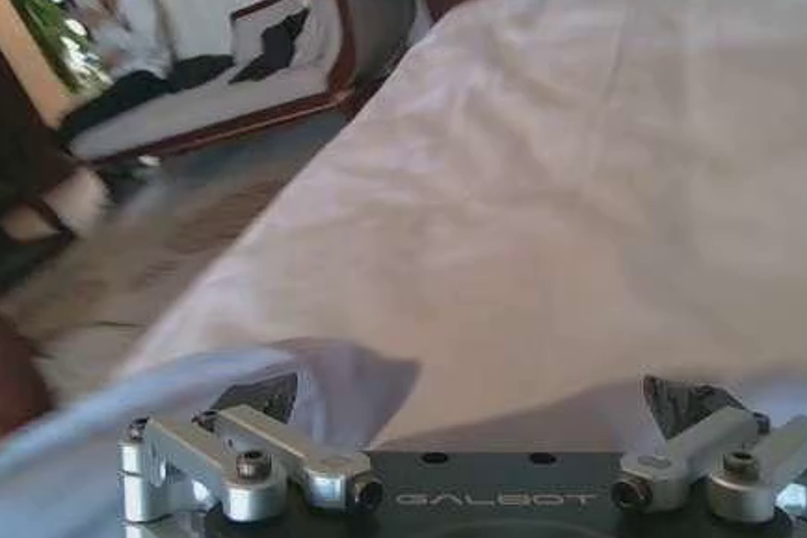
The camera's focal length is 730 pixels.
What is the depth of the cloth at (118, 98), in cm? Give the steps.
True span ≈ 56.6 cm
Opposite edges: (58, 130), (158, 78)
Span in the image = √((158 − 58)² + (130 − 78)²) = 113 px
Depth = focal length × true span ÷ span in the image = 730 × 56.6 ÷ 113 = 365.6 cm
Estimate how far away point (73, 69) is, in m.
5.594
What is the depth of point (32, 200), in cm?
337.5
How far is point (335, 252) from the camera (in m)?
0.662
